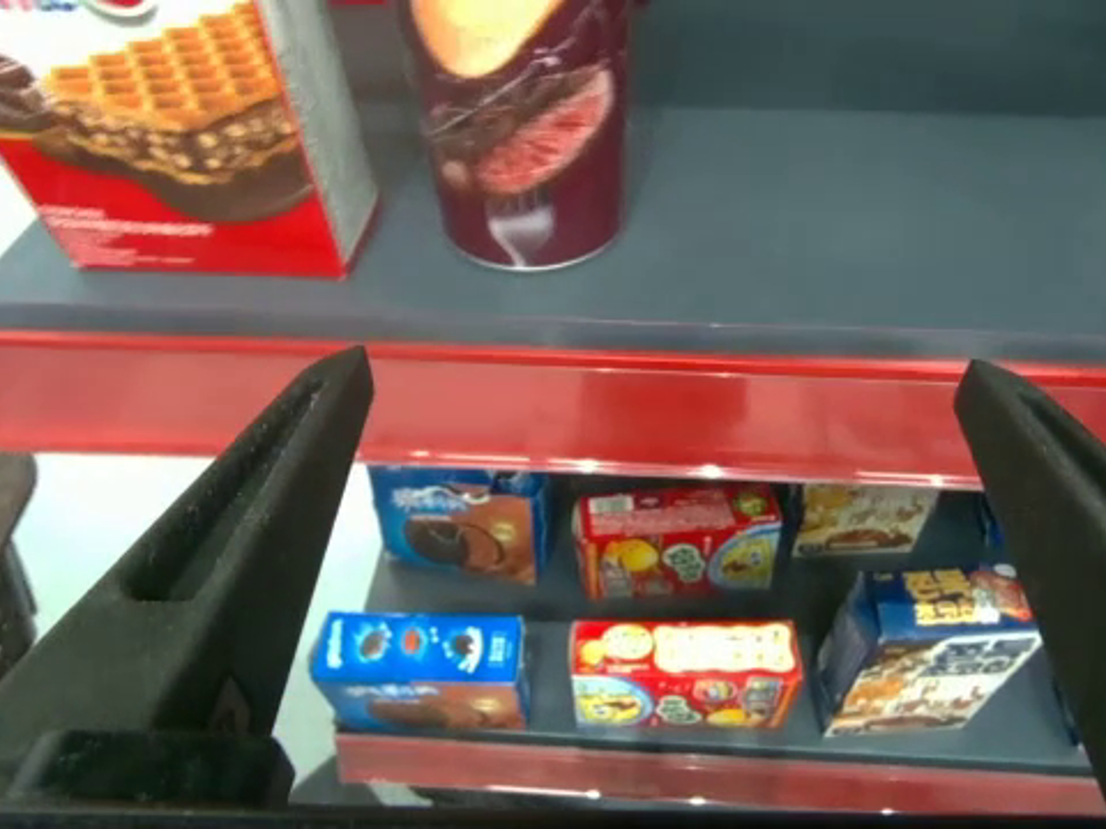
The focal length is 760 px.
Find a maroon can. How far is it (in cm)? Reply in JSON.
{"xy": [524, 127], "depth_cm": 21.3}
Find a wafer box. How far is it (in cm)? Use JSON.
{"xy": [169, 116], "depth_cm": 20.7}
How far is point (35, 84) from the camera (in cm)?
20.2
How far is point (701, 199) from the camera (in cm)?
27.0
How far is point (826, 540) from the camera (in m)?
0.606
